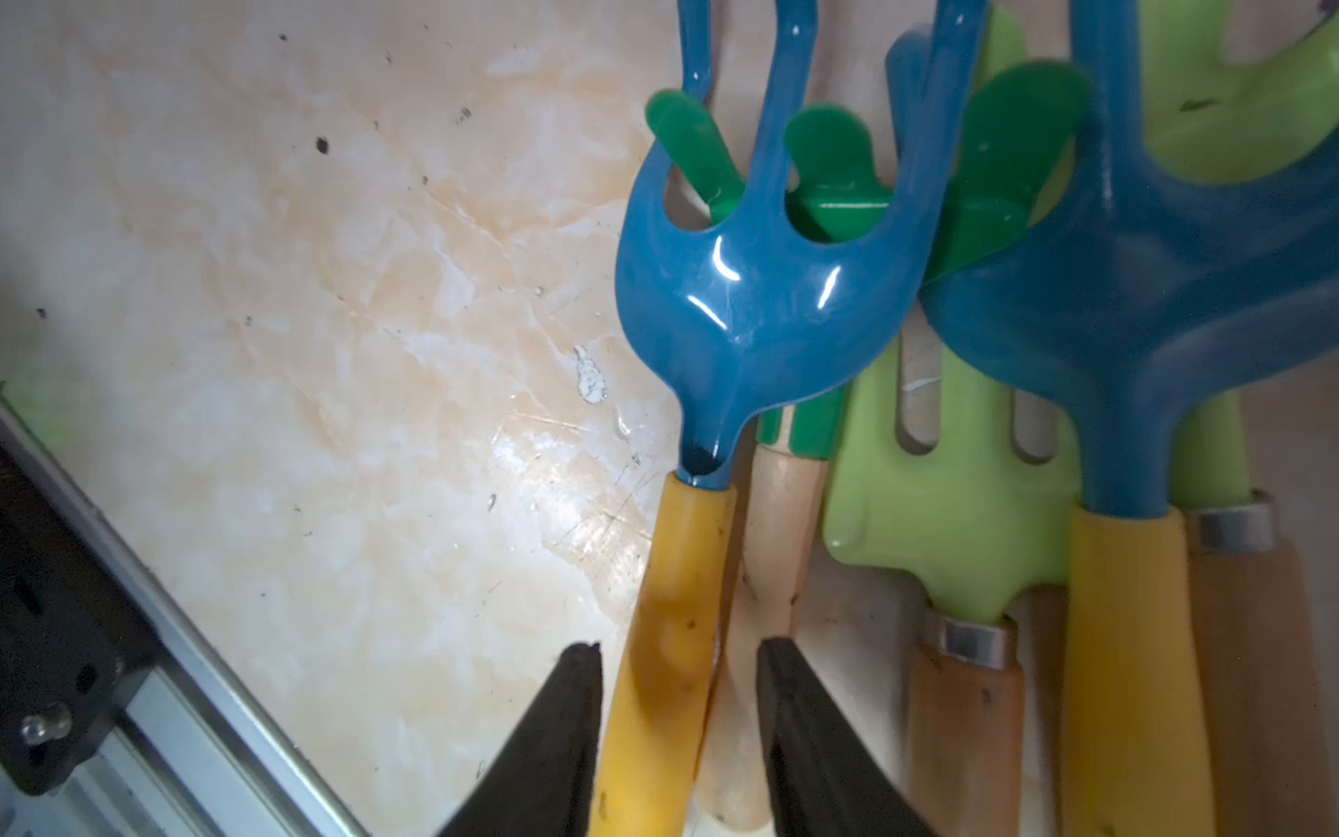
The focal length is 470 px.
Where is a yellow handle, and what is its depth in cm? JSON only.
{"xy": [657, 713], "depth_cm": 10.1}
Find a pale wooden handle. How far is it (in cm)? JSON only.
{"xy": [788, 478], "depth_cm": 10.8}
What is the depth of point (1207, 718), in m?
0.10
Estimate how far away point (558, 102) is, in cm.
13.9
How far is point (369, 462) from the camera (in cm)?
15.3
